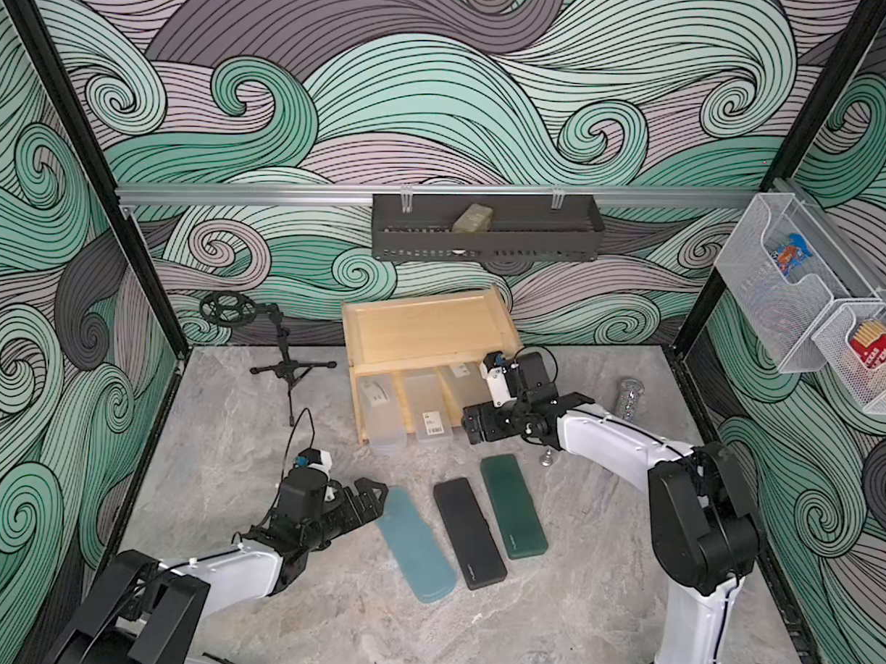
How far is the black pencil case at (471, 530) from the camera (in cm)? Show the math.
Real span ≈ 19.7 cm
Opposite edges: (453, 478), (489, 583)
Apparent span = √((489 - 453)² + (583 - 478)²) = 111 px
Focal length ≈ 530 px
Distance = focal length · real span / apparent span = 530 · 19.7 / 111 = 94.1 cm
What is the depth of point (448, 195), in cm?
94.7
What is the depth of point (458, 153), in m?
0.93
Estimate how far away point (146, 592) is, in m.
0.49
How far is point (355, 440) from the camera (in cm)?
105.8
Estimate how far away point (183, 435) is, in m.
1.07
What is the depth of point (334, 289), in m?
1.17
